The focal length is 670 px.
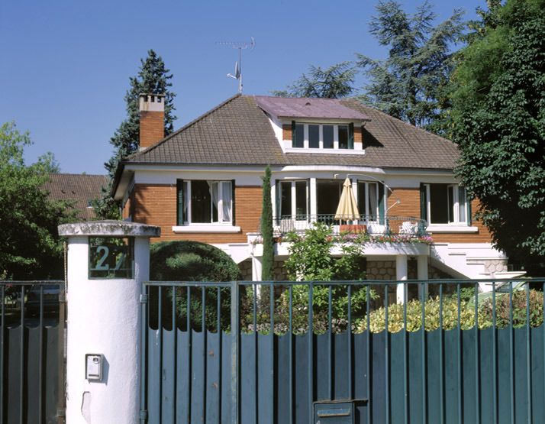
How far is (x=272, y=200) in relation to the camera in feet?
78.8

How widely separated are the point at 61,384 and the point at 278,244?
15700mm

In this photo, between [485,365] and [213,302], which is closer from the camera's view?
[485,365]

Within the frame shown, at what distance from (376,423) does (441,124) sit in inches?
1137

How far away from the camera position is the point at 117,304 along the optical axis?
6992 millimetres

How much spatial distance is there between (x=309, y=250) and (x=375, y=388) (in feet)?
41.0

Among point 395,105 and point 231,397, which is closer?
point 231,397

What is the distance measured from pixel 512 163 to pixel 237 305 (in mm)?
14040

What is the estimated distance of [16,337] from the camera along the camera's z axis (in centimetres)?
705

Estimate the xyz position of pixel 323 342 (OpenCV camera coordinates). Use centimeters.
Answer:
(53, 135, 695)

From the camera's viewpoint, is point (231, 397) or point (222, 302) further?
point (222, 302)

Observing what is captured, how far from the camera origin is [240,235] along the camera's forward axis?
23984mm

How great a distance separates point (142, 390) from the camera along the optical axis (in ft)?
23.2

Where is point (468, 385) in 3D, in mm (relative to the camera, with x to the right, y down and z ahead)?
(2119, 1875, 7262)

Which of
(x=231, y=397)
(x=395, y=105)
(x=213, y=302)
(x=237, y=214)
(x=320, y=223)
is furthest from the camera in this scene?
(x=395, y=105)

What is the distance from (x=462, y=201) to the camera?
26.1 metres

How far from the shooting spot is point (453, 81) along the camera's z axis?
33094 mm

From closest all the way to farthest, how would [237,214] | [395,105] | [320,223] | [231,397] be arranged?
[231,397] → [320,223] → [237,214] → [395,105]

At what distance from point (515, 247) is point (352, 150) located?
7.20 metres

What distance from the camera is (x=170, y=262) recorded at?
12703 millimetres

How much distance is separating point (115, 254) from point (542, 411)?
16.4ft

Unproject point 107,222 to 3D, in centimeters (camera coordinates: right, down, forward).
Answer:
(-173, 11, 704)

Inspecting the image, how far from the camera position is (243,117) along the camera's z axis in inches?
1061
